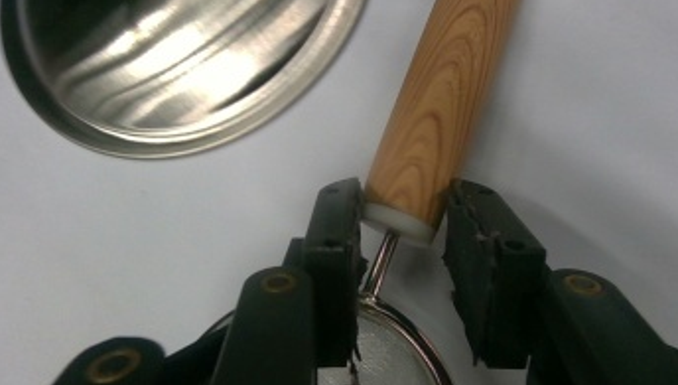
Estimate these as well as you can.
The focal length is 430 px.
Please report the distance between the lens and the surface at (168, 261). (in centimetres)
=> 14.1 cm
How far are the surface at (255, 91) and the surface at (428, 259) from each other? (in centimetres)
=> 7.7 cm
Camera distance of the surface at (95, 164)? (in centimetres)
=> 15.4 cm
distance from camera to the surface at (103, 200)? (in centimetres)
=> 15.1 cm
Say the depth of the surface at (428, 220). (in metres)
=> 0.094 m
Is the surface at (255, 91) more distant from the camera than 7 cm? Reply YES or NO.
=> YES
